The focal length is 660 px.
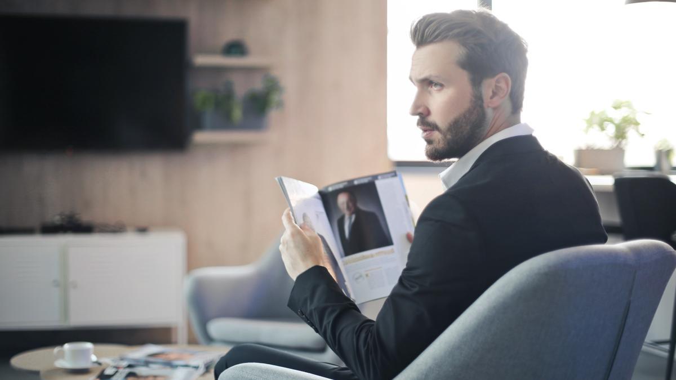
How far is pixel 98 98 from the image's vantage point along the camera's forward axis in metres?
3.70

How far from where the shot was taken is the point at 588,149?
12.3 feet

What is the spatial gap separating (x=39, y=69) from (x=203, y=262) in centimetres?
141

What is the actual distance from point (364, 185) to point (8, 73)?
2.85m

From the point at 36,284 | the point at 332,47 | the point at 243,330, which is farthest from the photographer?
the point at 332,47

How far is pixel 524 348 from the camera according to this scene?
102cm

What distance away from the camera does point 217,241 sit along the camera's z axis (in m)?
3.96

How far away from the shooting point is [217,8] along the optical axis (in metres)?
3.90

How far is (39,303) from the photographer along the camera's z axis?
3445 mm

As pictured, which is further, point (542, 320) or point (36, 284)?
point (36, 284)

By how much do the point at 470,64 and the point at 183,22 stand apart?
282 cm

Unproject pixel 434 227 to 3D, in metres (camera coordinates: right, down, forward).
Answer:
(0.15, 0.06, 1.04)

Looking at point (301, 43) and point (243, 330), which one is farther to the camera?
point (301, 43)

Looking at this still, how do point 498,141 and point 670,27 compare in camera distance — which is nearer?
point 498,141

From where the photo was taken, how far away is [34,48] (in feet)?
11.9

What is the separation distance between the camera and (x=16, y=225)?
12.3 feet

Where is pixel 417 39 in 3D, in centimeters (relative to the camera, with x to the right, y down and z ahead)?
(15, -29, 129)

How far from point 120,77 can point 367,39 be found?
149cm

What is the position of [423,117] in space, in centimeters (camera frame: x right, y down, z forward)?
(17, -14, 129)

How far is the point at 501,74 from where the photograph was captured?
4.02 ft

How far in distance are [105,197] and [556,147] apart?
2.80 metres

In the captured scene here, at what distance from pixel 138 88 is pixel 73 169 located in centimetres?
61

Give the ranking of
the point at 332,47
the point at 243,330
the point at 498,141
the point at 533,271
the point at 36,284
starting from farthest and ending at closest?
the point at 332,47, the point at 36,284, the point at 243,330, the point at 498,141, the point at 533,271
